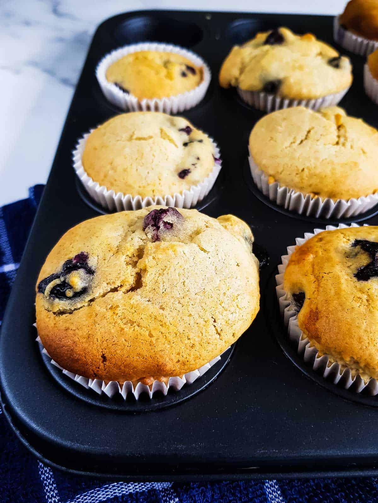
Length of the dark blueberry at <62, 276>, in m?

Probably 0.020 m.

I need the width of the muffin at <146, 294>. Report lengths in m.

About 0.082 m.

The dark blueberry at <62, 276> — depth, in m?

0.233 m from the camera.

